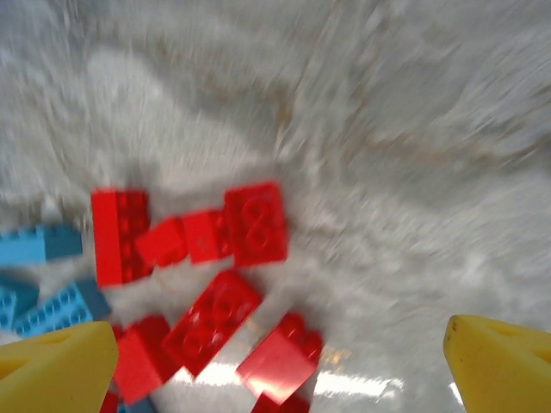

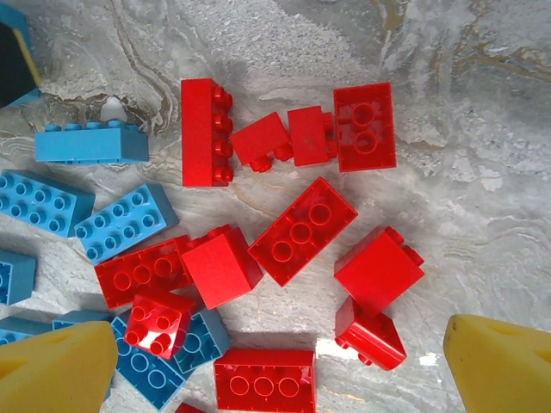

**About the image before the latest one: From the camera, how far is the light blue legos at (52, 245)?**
About 233 mm

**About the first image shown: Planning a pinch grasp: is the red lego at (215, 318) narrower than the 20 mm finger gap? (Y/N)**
N

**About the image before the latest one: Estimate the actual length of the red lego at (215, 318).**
About 69 mm

